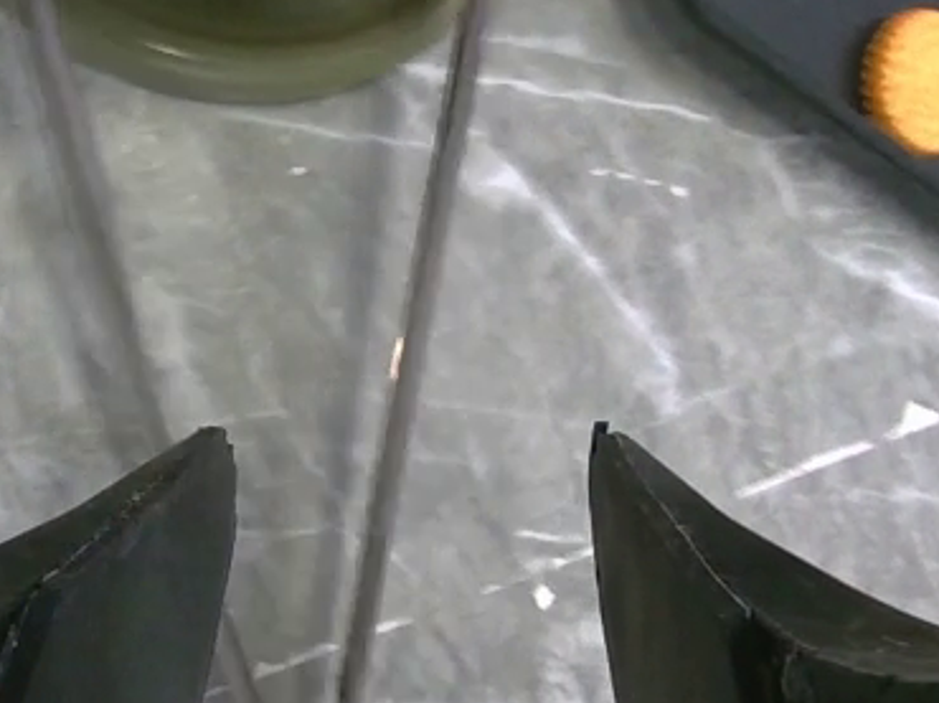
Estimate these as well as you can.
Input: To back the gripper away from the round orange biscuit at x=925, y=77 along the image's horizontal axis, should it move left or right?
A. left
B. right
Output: A
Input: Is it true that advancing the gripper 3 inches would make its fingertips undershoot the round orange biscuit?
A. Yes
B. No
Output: A
